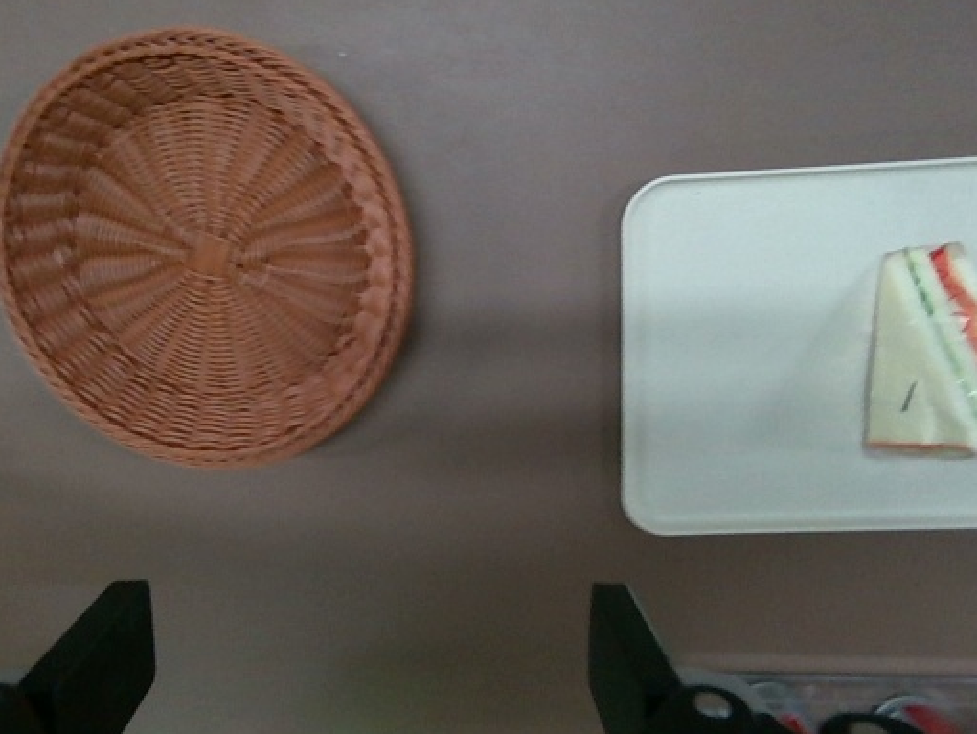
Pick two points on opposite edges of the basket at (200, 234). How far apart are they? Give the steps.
Physical size ~ 28.9 cm
Edge pixels: (201, 29), (201, 464)
Size in pixels = 464 - 29 = 435 px
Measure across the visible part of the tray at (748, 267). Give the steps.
Physical size ~ 26.7 cm
Edge pixels: (828, 167), (835, 529)
Size in pixels = sqrt((835 - 828)**2 + (529 - 167)**2) = 362 px
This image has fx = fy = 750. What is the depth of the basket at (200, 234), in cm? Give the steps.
Distance from the camera = focal length * physical size / size in pixels = 750 * 28.9 / 435 = 49.8 cm
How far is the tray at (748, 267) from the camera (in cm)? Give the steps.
Distance from the camera = focal length * physical size / size in pixels = 750 * 26.7 / 362 = 55.3 cm
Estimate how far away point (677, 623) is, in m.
0.59
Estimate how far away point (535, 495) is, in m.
0.57
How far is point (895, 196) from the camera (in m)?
0.50
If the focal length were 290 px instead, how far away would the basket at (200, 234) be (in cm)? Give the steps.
Distance from the camera = focal length * physical size / size in pixels = 290 * 28.9 / 435 = 19.3 cm
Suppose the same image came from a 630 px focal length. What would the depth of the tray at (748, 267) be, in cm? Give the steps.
Distance from the camera = focal length * physical size / size in pixels = 630 * 26.7 / 362 = 46.5 cm
